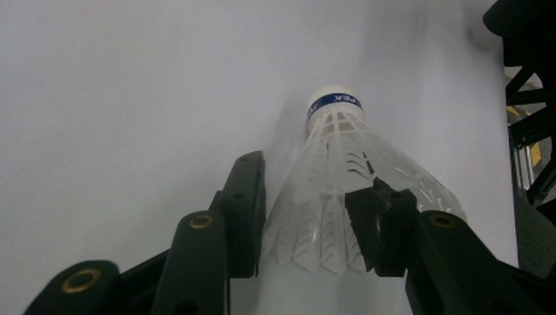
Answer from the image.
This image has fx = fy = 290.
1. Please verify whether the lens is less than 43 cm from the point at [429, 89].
yes
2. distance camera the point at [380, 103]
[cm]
approximately 16.3 cm
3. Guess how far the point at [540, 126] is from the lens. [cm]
approximately 108.1 cm
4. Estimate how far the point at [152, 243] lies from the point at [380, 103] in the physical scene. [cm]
approximately 13.6 cm
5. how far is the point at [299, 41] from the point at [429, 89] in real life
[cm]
approximately 8.7 cm
